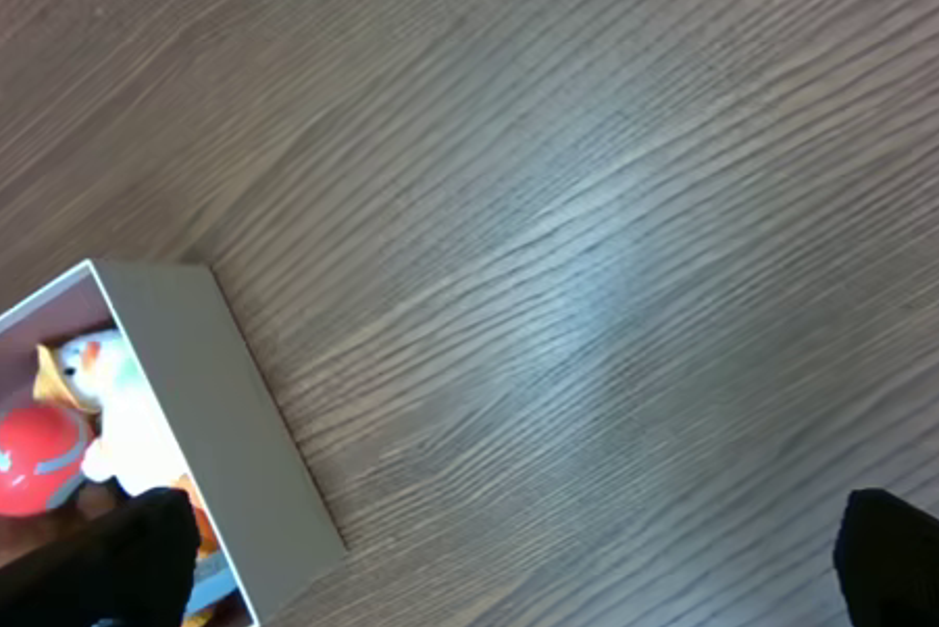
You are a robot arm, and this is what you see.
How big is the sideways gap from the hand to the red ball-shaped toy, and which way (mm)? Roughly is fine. Left by 242 mm
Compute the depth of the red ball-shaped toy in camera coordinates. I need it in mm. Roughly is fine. Roughly 335 mm
